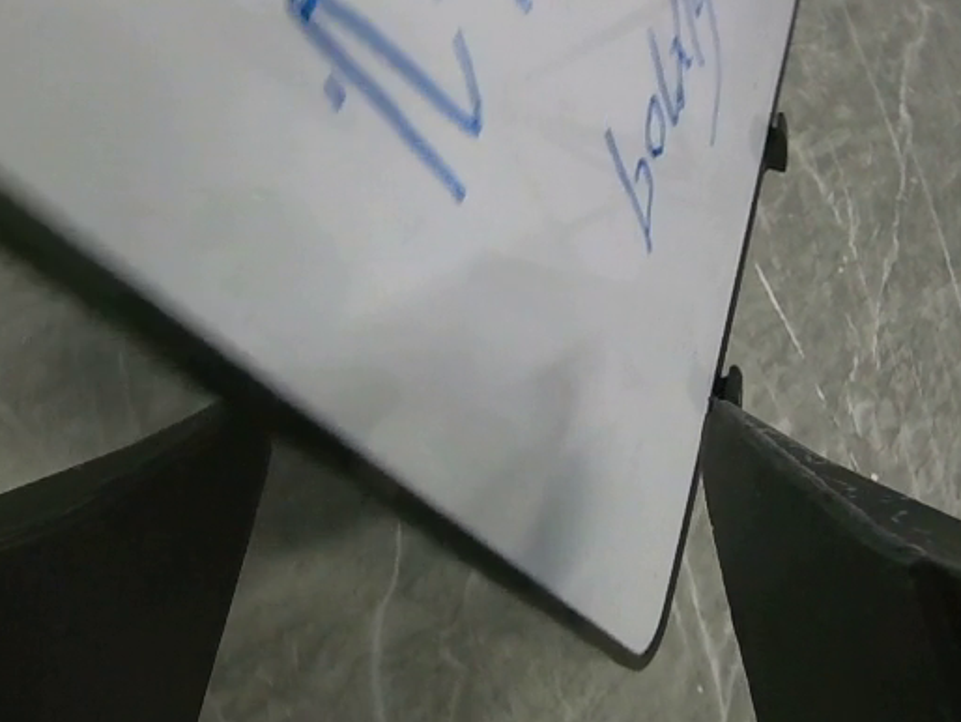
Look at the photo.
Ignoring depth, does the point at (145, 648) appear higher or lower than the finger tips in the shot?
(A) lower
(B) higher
(A)

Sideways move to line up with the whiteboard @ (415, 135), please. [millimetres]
13 mm to the left

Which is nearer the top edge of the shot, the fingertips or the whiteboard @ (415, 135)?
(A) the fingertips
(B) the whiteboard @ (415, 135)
(B)

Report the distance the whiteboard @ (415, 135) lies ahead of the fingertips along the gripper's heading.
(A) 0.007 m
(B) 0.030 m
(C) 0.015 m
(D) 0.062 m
(B)

